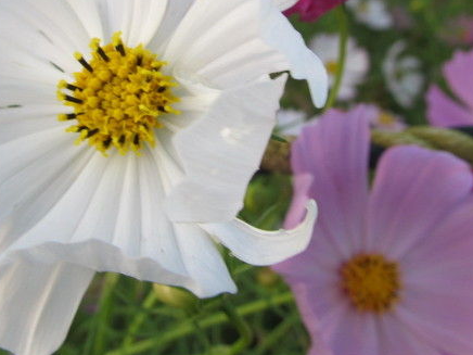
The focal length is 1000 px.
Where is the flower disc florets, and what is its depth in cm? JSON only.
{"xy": [117, 96], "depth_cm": 18.4}
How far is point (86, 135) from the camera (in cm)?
18.3
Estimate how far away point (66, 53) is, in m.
0.186
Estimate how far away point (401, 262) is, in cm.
23.3
